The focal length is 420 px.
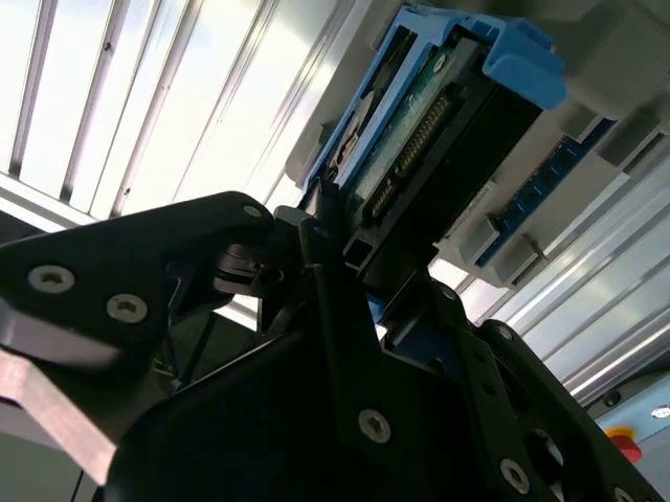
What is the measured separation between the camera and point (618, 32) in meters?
0.13

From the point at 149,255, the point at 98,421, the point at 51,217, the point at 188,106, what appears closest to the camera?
the point at 98,421

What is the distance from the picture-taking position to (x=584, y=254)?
336mm

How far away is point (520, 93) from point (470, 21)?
32 mm

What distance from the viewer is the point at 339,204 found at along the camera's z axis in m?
0.14

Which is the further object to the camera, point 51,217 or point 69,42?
point 51,217

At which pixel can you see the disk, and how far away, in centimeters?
(429,124), 10.7 centimeters

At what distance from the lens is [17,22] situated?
0.27 meters

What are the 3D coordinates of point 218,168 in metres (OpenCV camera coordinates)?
(-0.087, -0.061, 0.314)

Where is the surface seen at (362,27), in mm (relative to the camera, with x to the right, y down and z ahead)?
(19, -138, 257)

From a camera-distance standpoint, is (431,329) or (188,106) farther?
(188,106)

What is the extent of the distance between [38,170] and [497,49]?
0.35 m

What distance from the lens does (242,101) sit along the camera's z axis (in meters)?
0.29

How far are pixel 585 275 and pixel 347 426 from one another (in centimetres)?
35.4

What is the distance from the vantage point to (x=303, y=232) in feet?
0.37

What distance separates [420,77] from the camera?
0.427 ft

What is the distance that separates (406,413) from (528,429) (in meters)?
0.04

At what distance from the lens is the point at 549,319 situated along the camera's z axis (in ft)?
1.22
